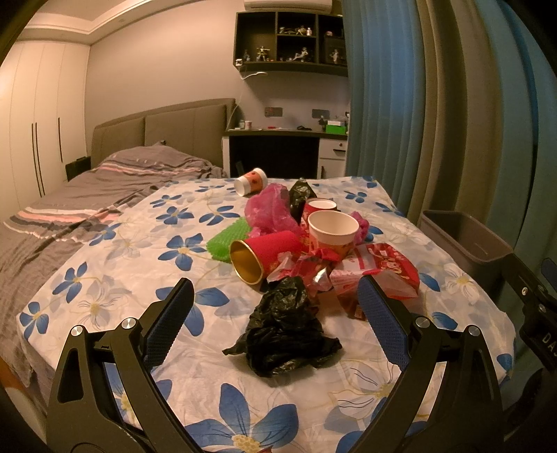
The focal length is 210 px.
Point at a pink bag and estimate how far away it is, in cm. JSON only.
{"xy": [267, 209], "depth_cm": 36.1}
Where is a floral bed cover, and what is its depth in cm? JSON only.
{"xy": [151, 250], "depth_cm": 35.5}
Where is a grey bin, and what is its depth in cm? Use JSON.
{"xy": [449, 227], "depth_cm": 47.8}
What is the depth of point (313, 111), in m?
1.91
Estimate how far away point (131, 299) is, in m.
0.24
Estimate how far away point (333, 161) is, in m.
1.54
